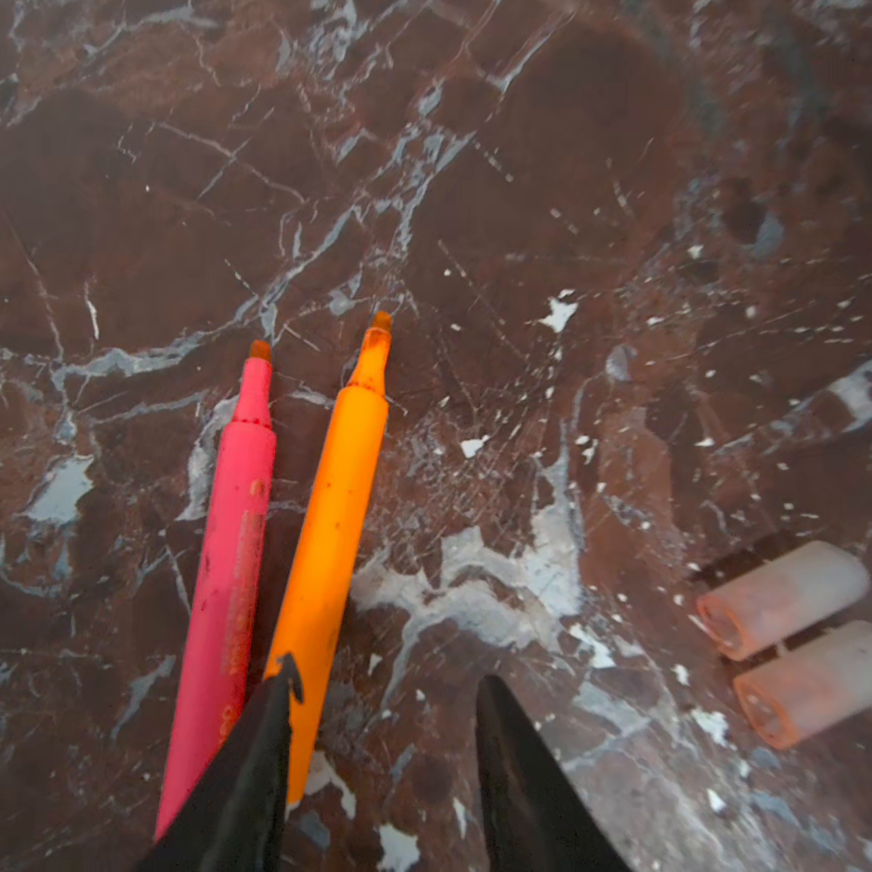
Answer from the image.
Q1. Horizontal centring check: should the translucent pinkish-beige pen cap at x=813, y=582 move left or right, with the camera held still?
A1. Left

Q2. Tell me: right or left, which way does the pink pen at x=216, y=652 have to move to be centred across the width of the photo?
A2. Right

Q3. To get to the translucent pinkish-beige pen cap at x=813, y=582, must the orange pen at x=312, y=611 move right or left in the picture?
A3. Right

